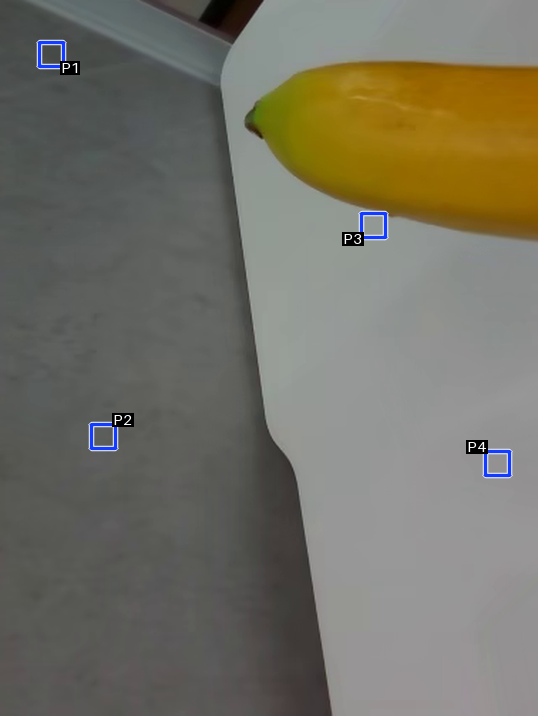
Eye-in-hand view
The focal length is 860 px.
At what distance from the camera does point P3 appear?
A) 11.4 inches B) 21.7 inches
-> B) 21.7 inches
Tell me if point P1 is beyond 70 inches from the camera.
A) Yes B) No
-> B) No
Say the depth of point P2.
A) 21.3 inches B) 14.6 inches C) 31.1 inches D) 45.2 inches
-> A) 21.3 inches
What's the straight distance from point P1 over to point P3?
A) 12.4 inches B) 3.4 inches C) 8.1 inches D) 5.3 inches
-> A) 12.4 inches
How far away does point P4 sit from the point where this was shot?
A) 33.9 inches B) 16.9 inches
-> B) 16.9 inches
